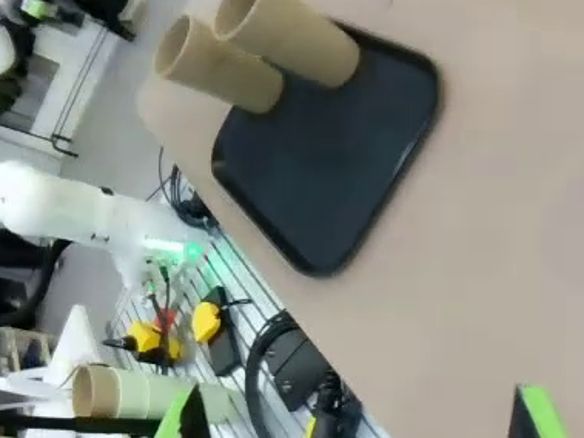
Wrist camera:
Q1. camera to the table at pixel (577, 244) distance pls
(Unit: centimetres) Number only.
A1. 39.0

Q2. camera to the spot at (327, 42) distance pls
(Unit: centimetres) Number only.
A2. 59.4

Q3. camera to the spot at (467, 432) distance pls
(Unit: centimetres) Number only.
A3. 41.5

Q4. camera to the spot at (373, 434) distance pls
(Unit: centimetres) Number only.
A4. 66.0

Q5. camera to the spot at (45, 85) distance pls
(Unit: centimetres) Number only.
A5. 404.3

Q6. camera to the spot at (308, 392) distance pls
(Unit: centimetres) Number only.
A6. 74.3

